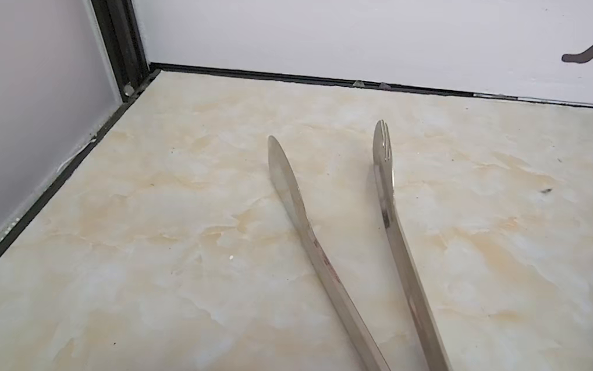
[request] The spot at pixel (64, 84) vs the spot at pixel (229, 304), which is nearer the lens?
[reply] The spot at pixel (229, 304) is closest.
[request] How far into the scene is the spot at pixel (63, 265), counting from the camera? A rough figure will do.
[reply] The depth is 238 millimetres.
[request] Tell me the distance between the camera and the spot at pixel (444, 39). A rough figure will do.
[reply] I'd estimate 411 millimetres.
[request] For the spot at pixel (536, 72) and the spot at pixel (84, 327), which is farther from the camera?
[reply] The spot at pixel (536, 72) is deeper.
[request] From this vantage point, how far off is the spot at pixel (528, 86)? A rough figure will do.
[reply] I'd estimate 420 millimetres.
